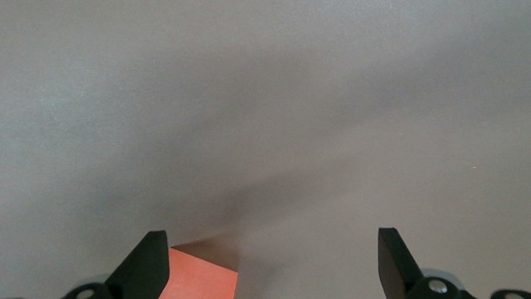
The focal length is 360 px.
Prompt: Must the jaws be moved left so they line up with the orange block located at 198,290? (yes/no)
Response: yes

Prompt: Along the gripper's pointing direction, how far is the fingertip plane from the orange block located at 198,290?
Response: 0.095 metres

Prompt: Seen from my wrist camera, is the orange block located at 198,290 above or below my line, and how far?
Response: down 0.091 metres

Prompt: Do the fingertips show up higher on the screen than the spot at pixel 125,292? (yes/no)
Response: yes

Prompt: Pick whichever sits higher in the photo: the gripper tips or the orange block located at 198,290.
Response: the gripper tips

